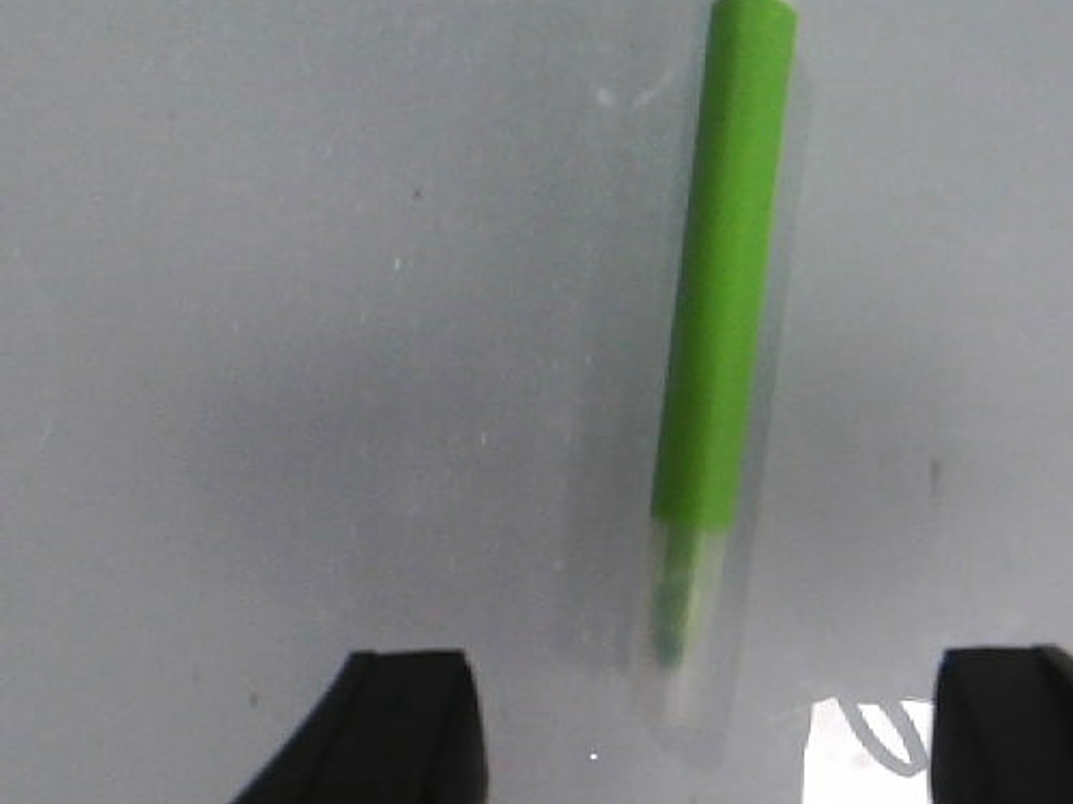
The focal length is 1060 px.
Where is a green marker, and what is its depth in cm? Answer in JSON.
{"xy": [723, 267], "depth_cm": 19.9}
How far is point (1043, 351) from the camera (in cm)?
20.7
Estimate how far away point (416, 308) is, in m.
0.211
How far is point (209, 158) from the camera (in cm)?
21.2
